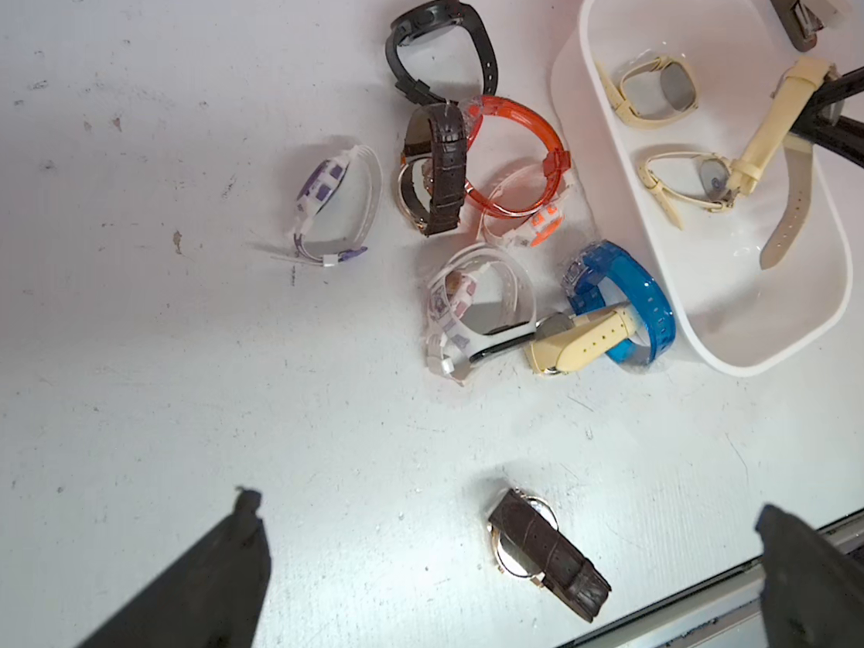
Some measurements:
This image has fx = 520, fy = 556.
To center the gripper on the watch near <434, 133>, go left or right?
Left.
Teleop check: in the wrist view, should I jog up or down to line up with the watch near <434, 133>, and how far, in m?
Up by 0.020 metres.
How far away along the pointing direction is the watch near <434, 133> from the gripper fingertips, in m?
0.192 metres.
